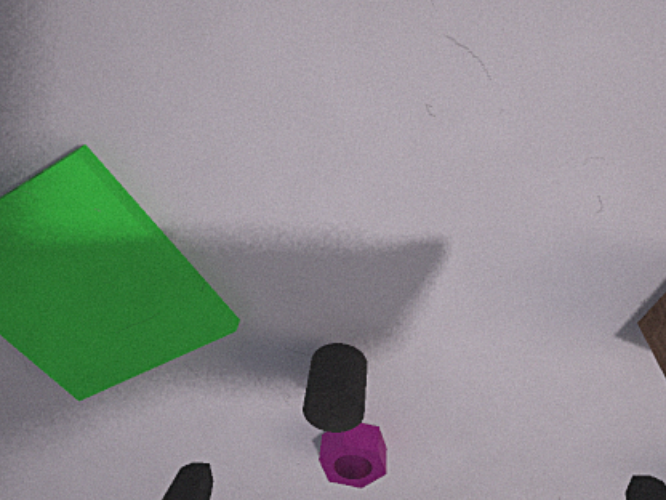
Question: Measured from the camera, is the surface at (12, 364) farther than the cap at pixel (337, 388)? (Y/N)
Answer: Y

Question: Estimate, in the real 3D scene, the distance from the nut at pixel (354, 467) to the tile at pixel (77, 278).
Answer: approximately 5.4 in

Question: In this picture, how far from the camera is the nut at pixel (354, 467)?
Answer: approximately 10.1 in

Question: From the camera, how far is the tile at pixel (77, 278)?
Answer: approximately 8.4 in

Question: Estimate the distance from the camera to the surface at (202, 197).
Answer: approximately 7.8 in

